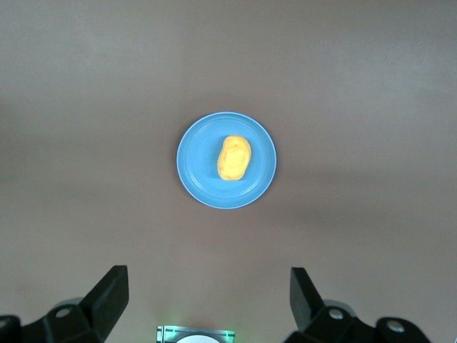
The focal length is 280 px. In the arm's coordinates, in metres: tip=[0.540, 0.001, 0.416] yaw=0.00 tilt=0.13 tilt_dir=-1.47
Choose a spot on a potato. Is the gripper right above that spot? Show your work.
Potato: pixel (233, 158)
Spot straight below the gripper: (220, 156)
Offset right in the image ≈ 0.026 m
Offset up in the image ≈ -0.002 m
Image right, in the arm's axes = (cos(yaw), sin(yaw)) = (cos(0.00), sin(0.00)) = (1.000, 0.000)
Image up, in the arm's axes = (-sin(yaw), cos(yaw)) = (0.000, 1.000)
Move = offset right × image right + offset up × image up = 0.026 × (1.000, 0.000) + (-0.002) × (0.000, 1.000) = (0.026, -0.002) m
Goal = tip + move = (0.540, 0.001) + (0.026, -0.002) = (0.566, -0.001) m
Length of the move = √(0.026² + (-0.002)²) = 0.026 m
Lined up (within 0.02 m)? 0.026 ≥ 0.02, so no
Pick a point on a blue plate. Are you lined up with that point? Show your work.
Blue plate: pixel (201, 146)
Spot straight below the gripper: (220, 156)
Offset right in the image ≈ -0.038 m
Offset up in the image ≈ 0.016 m
Image right, in the arm's axes = (cos(yaw), sin(yaw)) = (cos(0.00), sin(0.00)) = (1.000, 0.000)
Image up, in the arm's axes = (-sin(yaw), cos(yaw)) = (0.000, 1.000)
Move = offset right × image right + offset up × image up = -0.038 × (1.000, 0.000) + 0.016 × (0.000, 1.000) = (-0.038, 0.016) m
Goal = tip + move = (0.540, 0.001) + (-0.038, 0.016) = (0.502, 0.017) m
Length of the move = √((-0.038)² + 0.016²) = 0.041 m
Lined up (within 0.02 m)? 0.041 ≥ 0.02, so no
